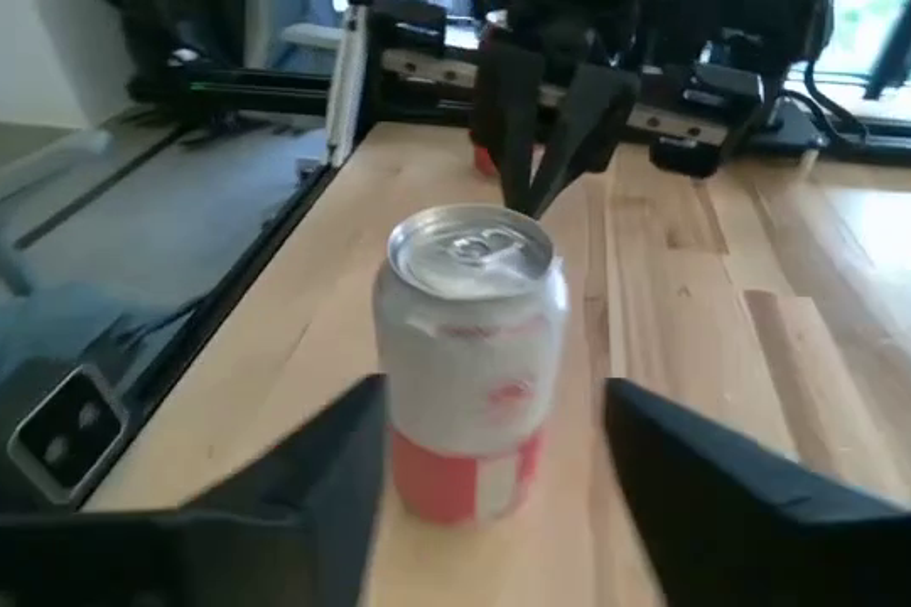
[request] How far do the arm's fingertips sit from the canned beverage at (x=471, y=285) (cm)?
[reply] 5.4
